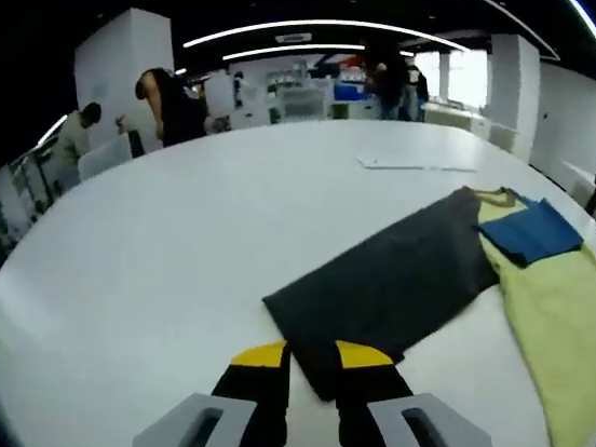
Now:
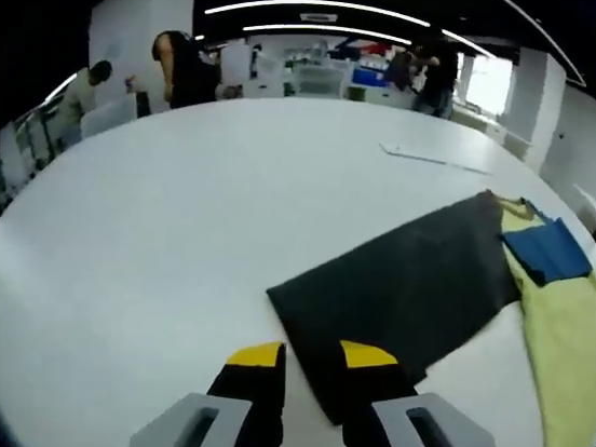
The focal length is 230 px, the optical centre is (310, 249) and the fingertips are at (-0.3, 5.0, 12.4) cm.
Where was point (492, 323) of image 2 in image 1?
[470, 307]
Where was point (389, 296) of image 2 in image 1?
[373, 295]
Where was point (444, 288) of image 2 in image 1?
[418, 282]
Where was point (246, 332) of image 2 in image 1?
[247, 336]
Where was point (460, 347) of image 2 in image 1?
[436, 331]
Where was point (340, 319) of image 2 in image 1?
[332, 319]
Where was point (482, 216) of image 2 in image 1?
[458, 212]
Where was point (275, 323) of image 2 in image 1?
[273, 327]
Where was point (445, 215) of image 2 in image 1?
[421, 218]
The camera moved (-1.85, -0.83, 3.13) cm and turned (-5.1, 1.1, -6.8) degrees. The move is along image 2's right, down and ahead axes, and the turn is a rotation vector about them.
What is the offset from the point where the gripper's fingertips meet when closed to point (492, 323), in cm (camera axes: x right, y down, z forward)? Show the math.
Same point in image 1: (470, 307)
Lens distortion: too large to triangulate
Estimated depth ≈ 14.3 cm
Right of the camera ≈ 15.6 cm
Down from the camera ≈ 6.4 cm
Offset = (right, down, depth) - fingertips = (15.6, 6.4, 14.3) - (-0.3, 5.0, 12.4) = (15.9, 1.4, 1.9) cm
Between the fingers? no
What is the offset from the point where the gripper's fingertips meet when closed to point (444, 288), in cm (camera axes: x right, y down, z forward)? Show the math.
Same point in image 1: (418, 282)
Lens distortion: too large to triangulate
Estimated depth ≈ 16.1 cm
Right of the camera ≈ 10.8 cm
Down from the camera ≈ 3.2 cm
Offset = (right, down, depth) - fingertips = (10.8, 3.2, 16.1) - (-0.3, 5.0, 12.4) = (11.1, -1.8, 3.7) cm
Between the fingers? no
